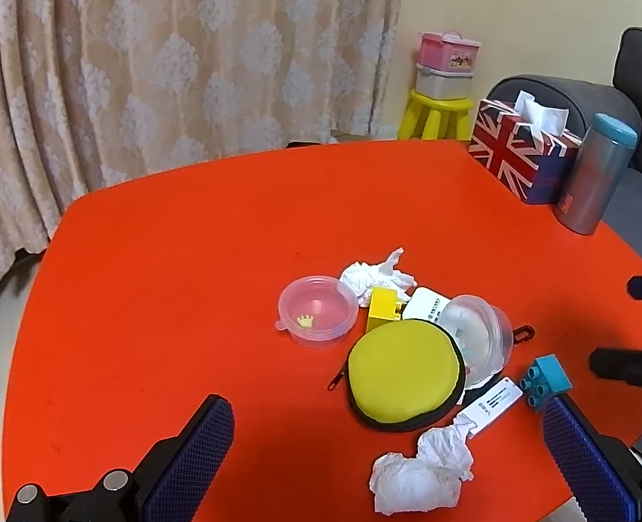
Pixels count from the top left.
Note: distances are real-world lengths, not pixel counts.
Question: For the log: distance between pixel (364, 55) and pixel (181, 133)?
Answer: I get 70.2 cm.

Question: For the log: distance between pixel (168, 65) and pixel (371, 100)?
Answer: I get 78.3 cm.

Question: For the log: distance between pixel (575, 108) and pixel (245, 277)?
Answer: I get 58.0 cm.

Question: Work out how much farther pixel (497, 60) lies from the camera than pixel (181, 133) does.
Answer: Roughly 29.0 cm farther from the camera.

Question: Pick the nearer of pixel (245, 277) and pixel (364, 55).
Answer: Pretty sure it's pixel (245, 277).

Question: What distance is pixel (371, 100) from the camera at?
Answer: Depth: 135.7 cm.

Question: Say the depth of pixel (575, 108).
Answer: Its depth is about 48.4 cm.

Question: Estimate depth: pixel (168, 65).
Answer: Roughly 89.8 cm.

